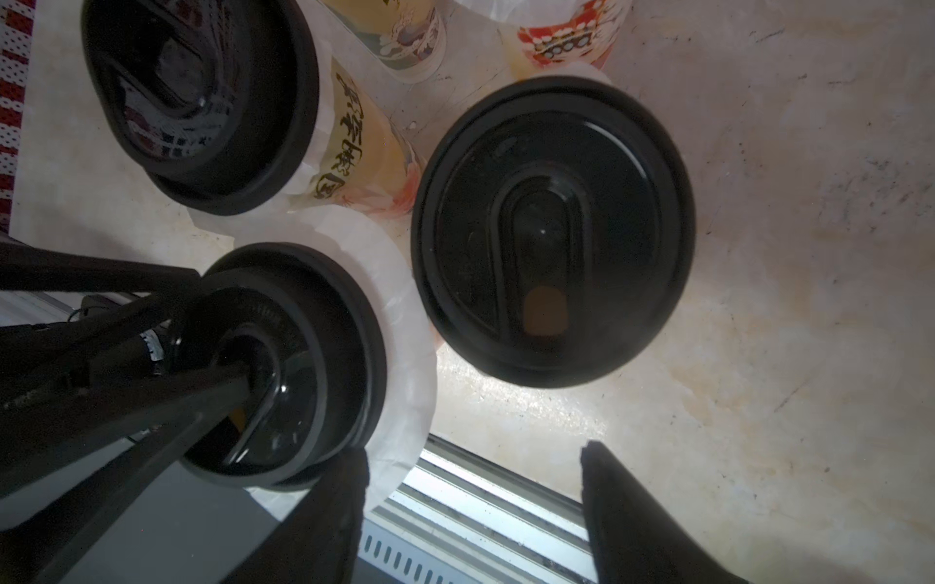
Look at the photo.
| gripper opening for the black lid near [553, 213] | 82mm. |
